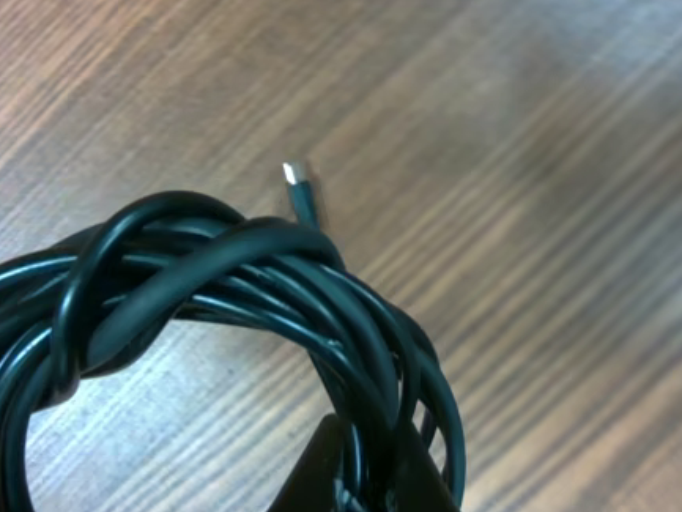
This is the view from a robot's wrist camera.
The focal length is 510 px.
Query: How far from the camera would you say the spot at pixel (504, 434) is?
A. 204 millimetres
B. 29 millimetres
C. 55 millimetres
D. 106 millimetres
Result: A
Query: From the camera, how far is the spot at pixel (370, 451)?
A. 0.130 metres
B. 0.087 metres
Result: B
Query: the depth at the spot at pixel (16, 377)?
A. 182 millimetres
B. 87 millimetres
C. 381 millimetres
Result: B
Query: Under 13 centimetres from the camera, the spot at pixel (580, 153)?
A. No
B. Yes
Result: A
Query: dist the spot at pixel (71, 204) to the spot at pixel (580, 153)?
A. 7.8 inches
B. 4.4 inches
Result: A
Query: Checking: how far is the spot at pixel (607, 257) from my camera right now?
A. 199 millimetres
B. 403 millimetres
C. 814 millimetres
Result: A
